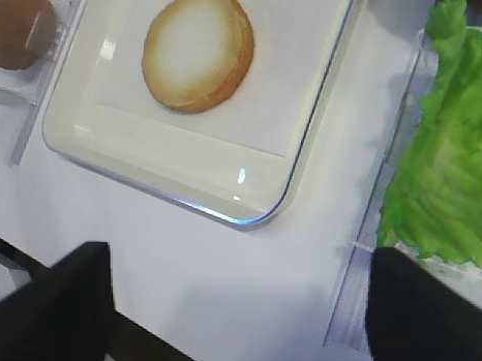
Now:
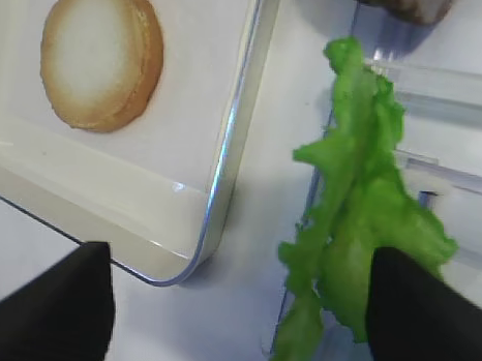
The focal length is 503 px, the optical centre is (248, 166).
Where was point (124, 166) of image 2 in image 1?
[209, 141]
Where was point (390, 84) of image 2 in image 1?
[479, 32]
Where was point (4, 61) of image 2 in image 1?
[99, 59]
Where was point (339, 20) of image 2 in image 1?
[409, 25]
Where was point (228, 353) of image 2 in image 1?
[297, 290]
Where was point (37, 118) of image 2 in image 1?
[126, 105]
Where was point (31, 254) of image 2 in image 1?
[106, 221]
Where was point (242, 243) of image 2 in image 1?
[316, 198]
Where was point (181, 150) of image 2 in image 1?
[264, 126]
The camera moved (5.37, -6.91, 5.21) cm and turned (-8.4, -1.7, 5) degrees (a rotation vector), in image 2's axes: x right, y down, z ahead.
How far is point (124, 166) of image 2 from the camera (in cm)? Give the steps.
Same point in image 1: (209, 141)
Lens distortion: small
Without the rotation = (209, 141) rotated by (8.4, 1.7, -5) degrees = (218, 69)
Shift in y = 69 − 166 = -97 px
Pixels from centre = 69 − 166 = -97 px
Depth = (focal length × move down − pixels from centre × move ahead) / shift = (503 × (-6.91) − (-97) × 5.21) / (-97) = (-3475.73 − (-505.37)) / (-97) = -2970.36 / (-97) = 30.6 cm
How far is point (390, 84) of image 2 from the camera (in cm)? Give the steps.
Same point in image 1: (479, 32)
Lens distortion: small
Without the rotation = (479, 32) rotated by (8.4, 1.7, -5) degrees = (494, -76)
Shift in y = -76 − 84 = -160 px
Pixels from centre = -76 − 166 = -242 px
Depth = (focal length × move down − pixels from centre × move ahead) / shift = (503 × (-6.91) − (-242) × 5.21) / (-160) = (-3475.73 − (-1260.82)) / (-160) = -2214.91 / (-160) = 13.8 cm
